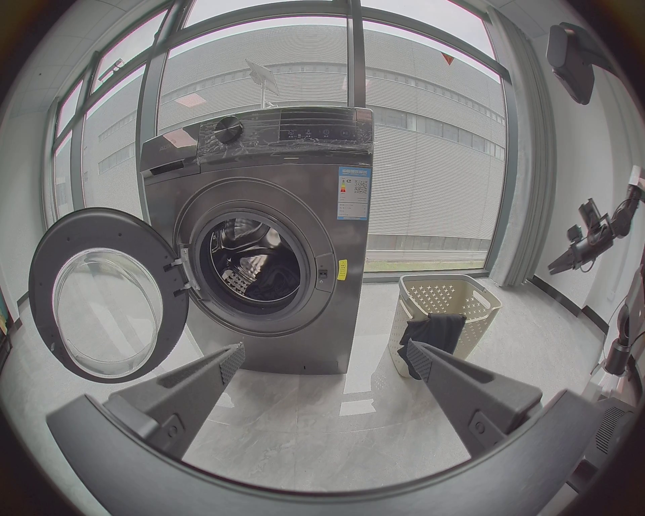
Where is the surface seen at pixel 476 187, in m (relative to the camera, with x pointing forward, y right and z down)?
(1.060, 1.250, -0.562)

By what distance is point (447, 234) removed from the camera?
121.5cm

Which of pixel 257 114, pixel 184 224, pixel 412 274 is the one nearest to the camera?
pixel 257 114

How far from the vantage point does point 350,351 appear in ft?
1.764

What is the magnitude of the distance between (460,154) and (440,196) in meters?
0.376

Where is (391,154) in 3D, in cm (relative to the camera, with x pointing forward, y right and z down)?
(97.7, 44.2, -66.0)

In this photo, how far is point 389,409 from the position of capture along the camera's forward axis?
463mm

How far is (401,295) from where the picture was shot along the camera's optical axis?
0.598 metres

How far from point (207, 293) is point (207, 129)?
430mm

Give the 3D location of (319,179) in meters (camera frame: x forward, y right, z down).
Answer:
(0.331, -0.006, -0.155)

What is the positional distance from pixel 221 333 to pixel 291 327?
0.826 feet

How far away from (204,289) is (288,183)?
1.265ft

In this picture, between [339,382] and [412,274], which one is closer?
[339,382]

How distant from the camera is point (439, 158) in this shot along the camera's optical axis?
980 mm

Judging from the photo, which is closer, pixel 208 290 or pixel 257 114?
pixel 257 114

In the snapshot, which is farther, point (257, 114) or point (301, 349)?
point (301, 349)

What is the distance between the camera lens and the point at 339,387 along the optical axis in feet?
1.839

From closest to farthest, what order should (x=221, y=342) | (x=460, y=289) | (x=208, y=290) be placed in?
(x=208, y=290) < (x=221, y=342) < (x=460, y=289)

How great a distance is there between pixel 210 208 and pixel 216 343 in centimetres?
48.4

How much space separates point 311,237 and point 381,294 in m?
0.907

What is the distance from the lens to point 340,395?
0.528 m

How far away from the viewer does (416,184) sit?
1058 millimetres

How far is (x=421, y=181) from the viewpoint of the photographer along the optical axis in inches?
41.25
